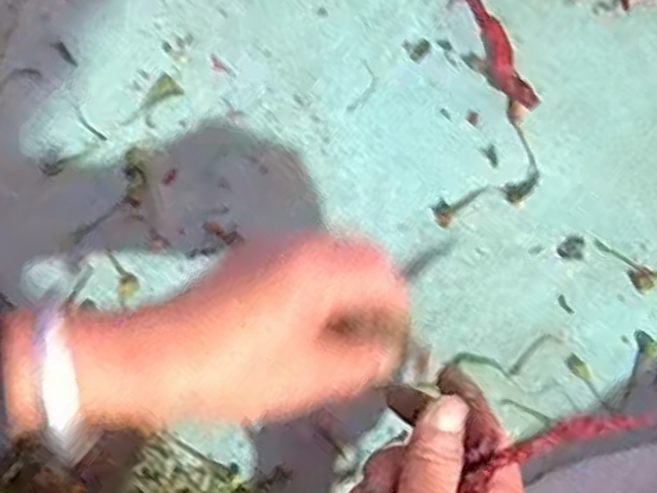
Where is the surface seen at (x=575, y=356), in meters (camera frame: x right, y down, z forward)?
(0.142, 0.064, 0.465)

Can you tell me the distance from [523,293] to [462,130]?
0.11 metres

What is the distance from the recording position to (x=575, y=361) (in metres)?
0.46

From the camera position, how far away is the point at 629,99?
503mm

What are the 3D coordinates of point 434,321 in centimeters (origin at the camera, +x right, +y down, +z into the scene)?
(6.1, 4.3, 46.7)

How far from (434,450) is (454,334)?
0.499ft

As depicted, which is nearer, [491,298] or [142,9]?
[491,298]

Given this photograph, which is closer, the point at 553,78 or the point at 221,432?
the point at 221,432

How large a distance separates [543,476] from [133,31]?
0.36 m

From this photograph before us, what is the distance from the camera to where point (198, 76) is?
0.51 metres

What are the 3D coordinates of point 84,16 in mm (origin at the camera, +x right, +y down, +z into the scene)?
(-154, -145, 522)

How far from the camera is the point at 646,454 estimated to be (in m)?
0.44

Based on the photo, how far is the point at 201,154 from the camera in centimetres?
49.4

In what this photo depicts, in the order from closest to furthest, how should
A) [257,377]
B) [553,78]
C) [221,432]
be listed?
[257,377] → [221,432] → [553,78]

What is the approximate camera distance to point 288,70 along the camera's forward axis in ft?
1.68

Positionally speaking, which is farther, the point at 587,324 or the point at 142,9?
the point at 142,9

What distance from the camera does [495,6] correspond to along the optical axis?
0.52m

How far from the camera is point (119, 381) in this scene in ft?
0.97

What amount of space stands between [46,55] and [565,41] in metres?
0.33

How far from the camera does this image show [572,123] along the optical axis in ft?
1.64

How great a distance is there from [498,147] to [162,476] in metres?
0.27

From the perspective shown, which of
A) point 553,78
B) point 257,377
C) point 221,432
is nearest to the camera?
point 257,377

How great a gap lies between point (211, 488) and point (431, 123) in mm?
251
